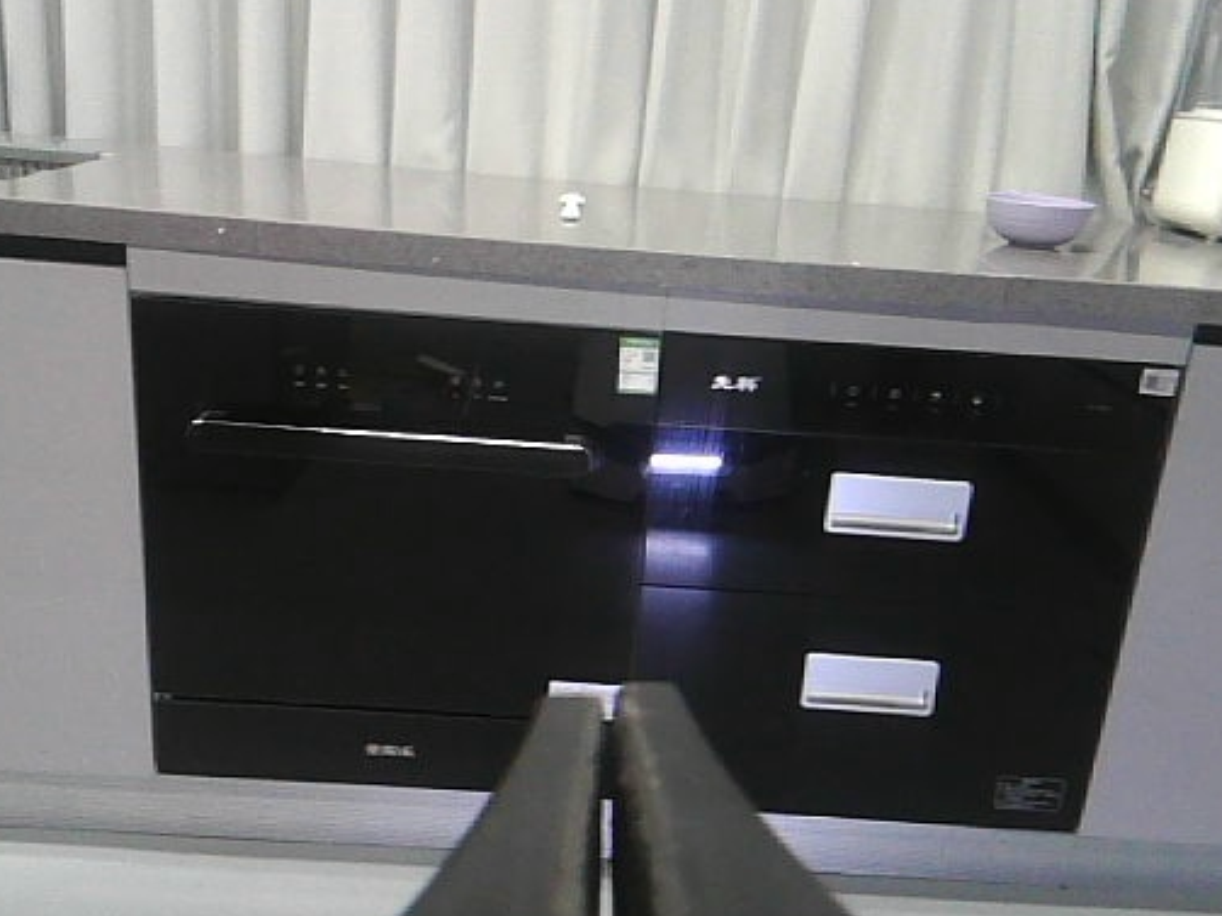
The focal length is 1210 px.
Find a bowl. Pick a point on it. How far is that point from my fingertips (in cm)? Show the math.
Where the fingertips would meet: at (600, 769), depth ≈ 12.0 cm
Bowl: at (1041, 219), depth ≈ 148.3 cm
Ahead = object depth - fingertip depth = 148.3 - 12.0 = 136.3 cm
Right of the fingertips ≈ 53.9 cm
Down from the fingertips ≈ -33.1 cm
Straight-line distance = √(ahead² + right² + down²) = √(136.3² + 53.9² + (-33.1)²) = 150.3 cm
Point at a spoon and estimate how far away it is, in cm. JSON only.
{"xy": [572, 195], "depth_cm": 159.7}
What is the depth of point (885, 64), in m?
1.862
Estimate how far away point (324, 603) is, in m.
1.441
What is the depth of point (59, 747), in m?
1.505
